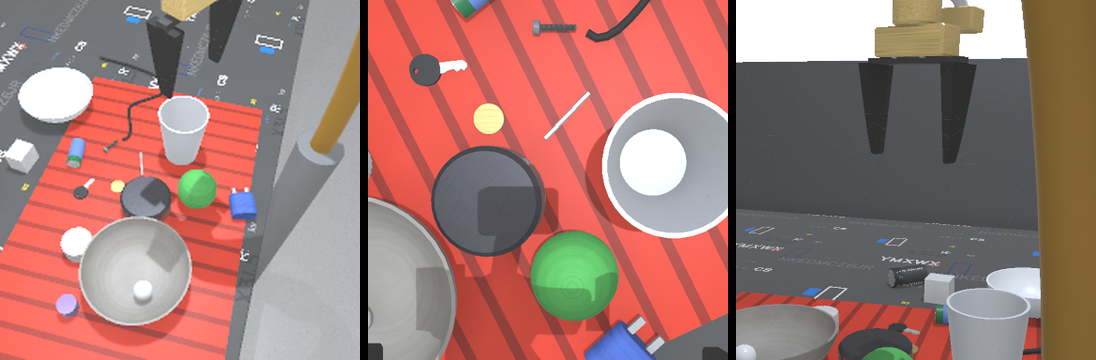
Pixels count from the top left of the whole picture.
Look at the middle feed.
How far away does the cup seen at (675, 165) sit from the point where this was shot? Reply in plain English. 14 inches or so.
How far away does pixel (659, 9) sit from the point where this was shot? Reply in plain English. 14 inches or so.
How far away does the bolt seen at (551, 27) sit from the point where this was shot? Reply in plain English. 14 inches or so.
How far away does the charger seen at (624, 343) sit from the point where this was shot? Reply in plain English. 14 inches or so.
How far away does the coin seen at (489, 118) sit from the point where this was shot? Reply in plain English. 15 inches or so.
